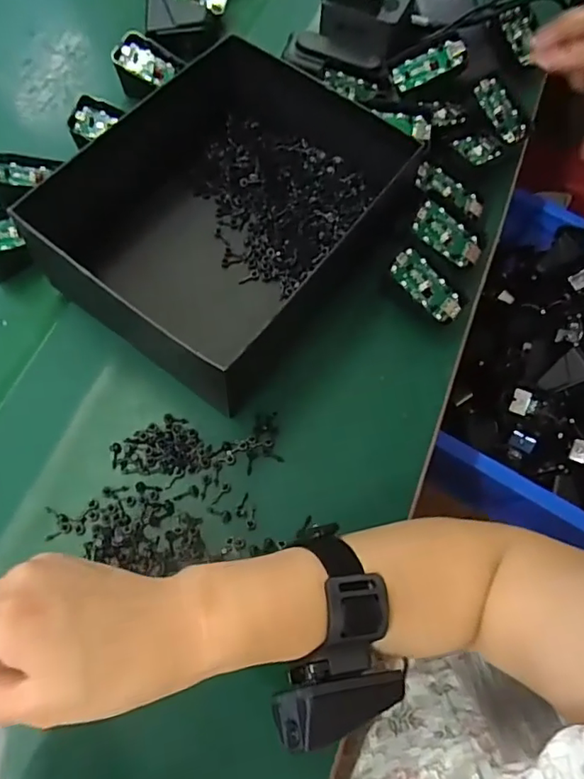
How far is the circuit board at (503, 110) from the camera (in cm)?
50.4
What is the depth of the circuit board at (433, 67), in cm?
49.5
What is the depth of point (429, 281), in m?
0.425
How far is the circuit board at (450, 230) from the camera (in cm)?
44.8
